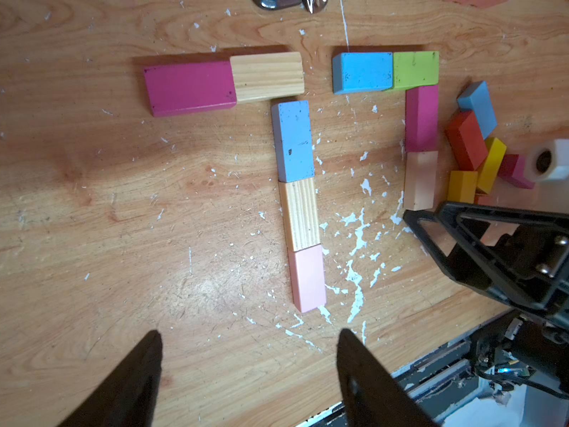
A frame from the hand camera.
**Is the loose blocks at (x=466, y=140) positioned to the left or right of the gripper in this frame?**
Going by the photo, right.

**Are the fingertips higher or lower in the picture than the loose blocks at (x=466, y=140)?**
In the picture, the fingertips appear lower than the loose blocks at (x=466, y=140).

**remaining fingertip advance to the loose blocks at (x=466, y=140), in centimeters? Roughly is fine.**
It's 21 cm.

